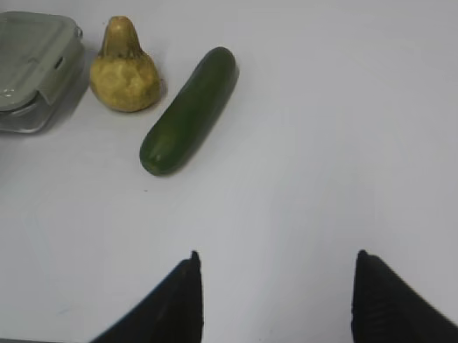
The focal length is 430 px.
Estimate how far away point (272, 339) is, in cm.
32.1
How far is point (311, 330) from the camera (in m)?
0.325
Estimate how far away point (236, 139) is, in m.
0.438
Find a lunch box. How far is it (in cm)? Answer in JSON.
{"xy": [33, 68], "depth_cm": 40.9}
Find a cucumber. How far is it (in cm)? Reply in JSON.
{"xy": [188, 110], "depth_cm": 41.0}
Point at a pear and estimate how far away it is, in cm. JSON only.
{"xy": [124, 68], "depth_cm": 41.5}
